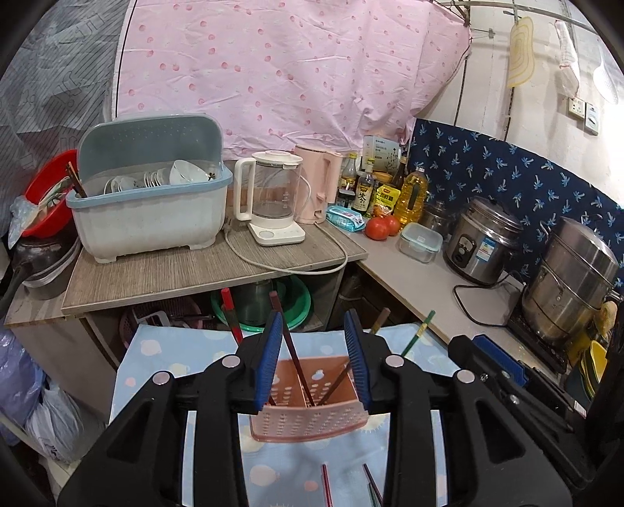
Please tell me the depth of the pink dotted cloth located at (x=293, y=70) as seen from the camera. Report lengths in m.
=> About 0.625 metres.
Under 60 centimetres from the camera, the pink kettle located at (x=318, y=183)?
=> No.
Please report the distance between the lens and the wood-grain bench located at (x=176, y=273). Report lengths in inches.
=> About 18.0 inches.
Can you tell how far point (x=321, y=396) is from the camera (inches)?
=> About 12.5 inches.
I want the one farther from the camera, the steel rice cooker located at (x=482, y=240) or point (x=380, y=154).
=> Point (x=380, y=154).
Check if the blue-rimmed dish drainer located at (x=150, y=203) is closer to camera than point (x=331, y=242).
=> Yes.
